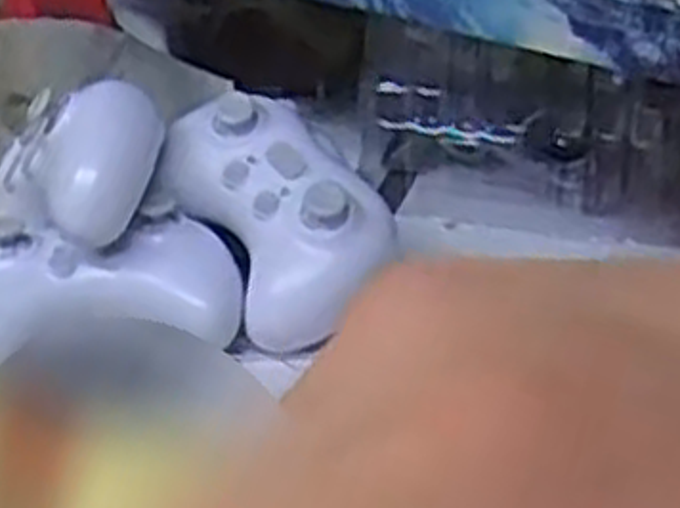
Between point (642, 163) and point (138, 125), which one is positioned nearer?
point (138, 125)

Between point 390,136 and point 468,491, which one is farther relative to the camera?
point 390,136

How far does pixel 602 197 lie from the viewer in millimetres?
609

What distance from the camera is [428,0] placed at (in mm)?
491

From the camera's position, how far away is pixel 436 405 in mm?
125

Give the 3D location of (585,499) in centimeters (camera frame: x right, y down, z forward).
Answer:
(2.2, 2.2, 12.2)

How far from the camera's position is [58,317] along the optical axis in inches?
18.94

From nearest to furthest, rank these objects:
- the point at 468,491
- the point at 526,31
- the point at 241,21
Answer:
the point at 468,491, the point at 526,31, the point at 241,21

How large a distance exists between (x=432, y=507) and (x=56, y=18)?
1.695ft

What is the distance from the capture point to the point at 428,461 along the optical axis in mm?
121

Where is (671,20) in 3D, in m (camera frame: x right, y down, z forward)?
(0.107, -0.076, 0.432)

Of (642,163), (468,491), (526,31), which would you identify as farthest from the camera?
(642,163)

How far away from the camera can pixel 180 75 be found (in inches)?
25.68

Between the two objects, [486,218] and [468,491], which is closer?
[468,491]

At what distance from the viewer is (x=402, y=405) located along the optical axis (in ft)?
0.418

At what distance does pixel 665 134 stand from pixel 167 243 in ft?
0.688

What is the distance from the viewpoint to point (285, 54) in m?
0.716

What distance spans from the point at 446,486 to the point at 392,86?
457 millimetres

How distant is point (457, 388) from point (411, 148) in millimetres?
478

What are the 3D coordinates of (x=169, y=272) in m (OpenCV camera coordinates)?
(-0.065, 0.007, 0.499)

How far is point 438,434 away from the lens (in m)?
0.123

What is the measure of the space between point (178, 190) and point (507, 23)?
0.475ft

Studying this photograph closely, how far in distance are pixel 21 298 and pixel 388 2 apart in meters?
0.181
